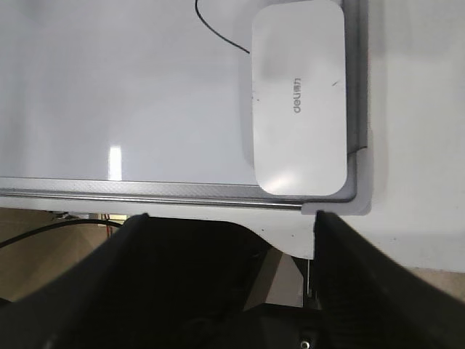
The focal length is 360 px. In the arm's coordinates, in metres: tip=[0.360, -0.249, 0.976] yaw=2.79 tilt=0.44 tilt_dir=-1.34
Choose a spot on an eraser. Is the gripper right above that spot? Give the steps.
Eraser: at (298, 94)
Going straight down, the gripper lands at: (273, 185)
Error right in the picture ≈ 0.016 m
Error up in the picture ≈ 0.061 m
Picture right, in the arm's axes = (cos(yaw), sin(yaw)) = (cos(2.79), sin(2.79)) = (-0.939, 0.344)
Picture up, in the arm's axes = (-sin(yaw), cos(yaw)) = (-0.344, -0.939)
Move = error right * picture right + error up * picture up = 0.016 * (-0.939, 0.344) + 0.061 * (-0.344, -0.939) = (-0.036, -0.052) m
Target = tip + move = (0.360, -0.249) + (-0.036, -0.052) = (0.324, -0.301) m
Distance to move = sqrt((-0.036)^2 + (-0.052)^2) = 0.063 m
Lined up (within 0.02 m)? 0.063 >= 0.02, so no
